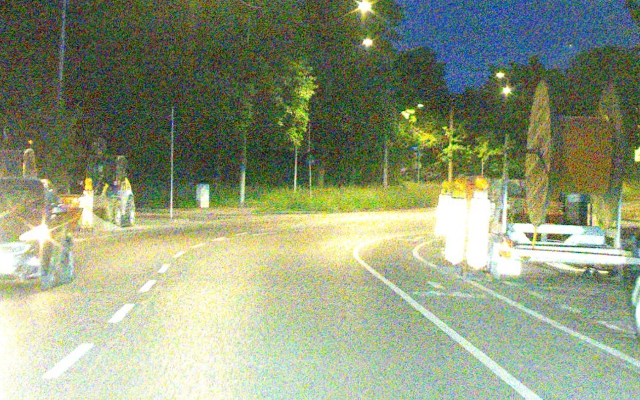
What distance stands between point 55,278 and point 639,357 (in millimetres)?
12003

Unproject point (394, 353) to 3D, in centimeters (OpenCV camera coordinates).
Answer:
(63, 129, 1791)

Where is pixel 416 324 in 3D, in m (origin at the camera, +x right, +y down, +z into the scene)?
(0.97, 1.24, 21.18)

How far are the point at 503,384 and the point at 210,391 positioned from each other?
2.30m

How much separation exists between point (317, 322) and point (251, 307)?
2.27 meters

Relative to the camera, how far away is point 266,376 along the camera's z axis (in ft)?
51.5

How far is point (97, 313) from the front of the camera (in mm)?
22019

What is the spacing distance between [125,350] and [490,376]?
3335 millimetres

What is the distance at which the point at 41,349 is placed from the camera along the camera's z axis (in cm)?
1782

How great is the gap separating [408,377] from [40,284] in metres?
12.0

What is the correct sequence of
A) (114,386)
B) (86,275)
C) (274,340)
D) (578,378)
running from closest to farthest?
(114,386) < (578,378) < (274,340) < (86,275)

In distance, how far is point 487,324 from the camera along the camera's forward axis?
21.5m

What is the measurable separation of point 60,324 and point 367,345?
3415mm

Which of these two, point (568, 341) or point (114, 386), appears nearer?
point (114, 386)

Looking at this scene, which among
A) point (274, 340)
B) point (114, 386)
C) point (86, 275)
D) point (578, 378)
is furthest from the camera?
point (86, 275)

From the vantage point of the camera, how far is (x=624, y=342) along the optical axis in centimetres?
2016

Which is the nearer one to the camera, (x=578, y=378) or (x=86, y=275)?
(x=578, y=378)

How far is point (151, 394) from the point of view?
14.5 metres

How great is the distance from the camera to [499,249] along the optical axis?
110 feet

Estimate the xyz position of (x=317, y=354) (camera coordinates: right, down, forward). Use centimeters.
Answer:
(-2, 128, 1757)

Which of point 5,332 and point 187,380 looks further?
point 5,332

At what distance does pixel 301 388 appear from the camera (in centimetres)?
1488

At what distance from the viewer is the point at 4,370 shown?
16.1m
